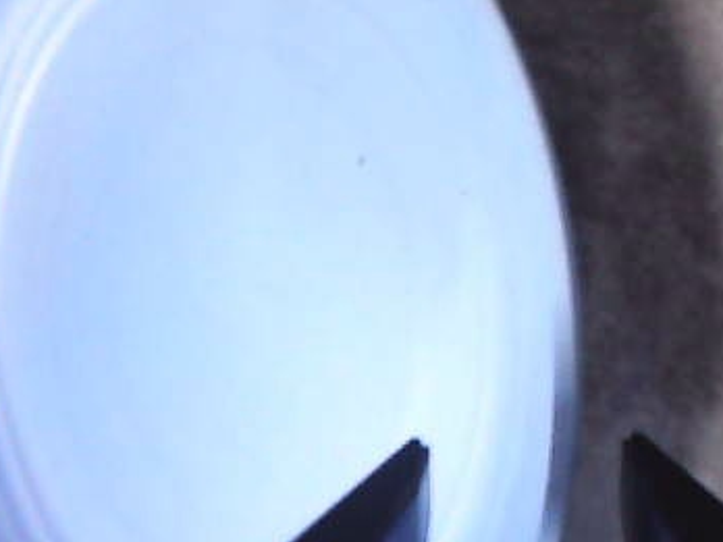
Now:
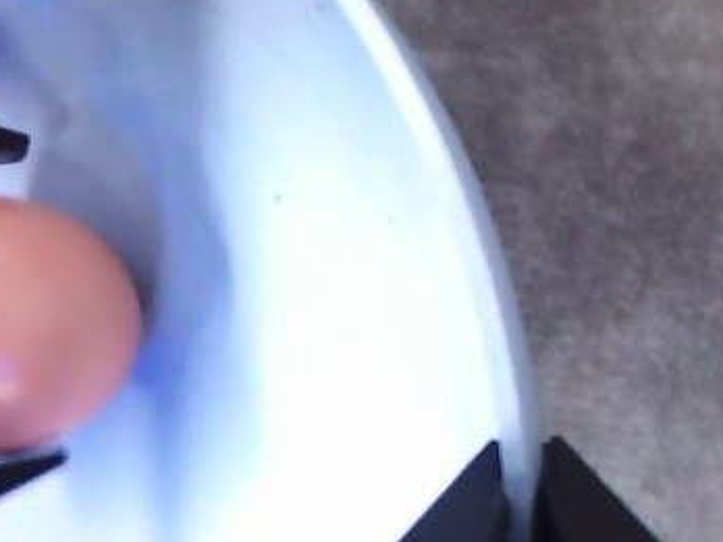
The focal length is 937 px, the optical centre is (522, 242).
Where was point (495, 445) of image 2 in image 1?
on the gripper
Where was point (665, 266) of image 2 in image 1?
out of view
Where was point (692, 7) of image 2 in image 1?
out of view
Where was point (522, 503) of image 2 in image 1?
on the gripper
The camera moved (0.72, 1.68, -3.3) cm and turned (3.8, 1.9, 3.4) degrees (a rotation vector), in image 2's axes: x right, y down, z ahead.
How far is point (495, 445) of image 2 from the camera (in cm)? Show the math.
In image 1: it moves with the camera, so can't triangulate
Depth ≈ 12.1 cm
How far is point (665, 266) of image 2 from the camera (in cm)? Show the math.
In image 1: out of view, so can't triangulate
Depth ≈ 16.6 cm
